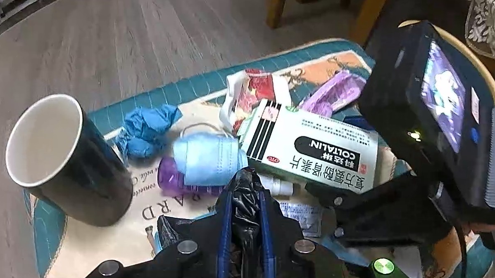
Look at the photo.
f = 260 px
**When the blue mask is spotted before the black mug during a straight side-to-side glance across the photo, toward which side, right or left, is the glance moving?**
left

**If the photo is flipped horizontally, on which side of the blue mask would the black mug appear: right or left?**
right

